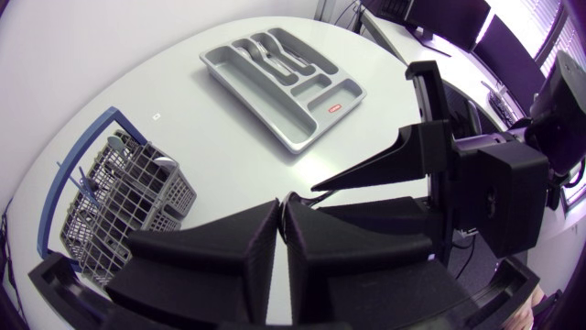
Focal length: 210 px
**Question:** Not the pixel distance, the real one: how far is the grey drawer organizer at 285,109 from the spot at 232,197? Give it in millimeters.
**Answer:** roughly 229 mm

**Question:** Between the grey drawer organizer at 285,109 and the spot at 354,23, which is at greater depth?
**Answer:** The spot at 354,23 is deeper.

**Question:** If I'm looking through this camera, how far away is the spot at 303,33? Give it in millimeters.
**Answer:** It's roughly 683 mm from the lens.

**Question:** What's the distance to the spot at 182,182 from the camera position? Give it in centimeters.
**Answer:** Estimated at 27.7 cm.

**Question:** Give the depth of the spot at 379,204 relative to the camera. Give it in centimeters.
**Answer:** That's 12.1 cm.

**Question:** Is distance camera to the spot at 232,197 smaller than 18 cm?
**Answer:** no

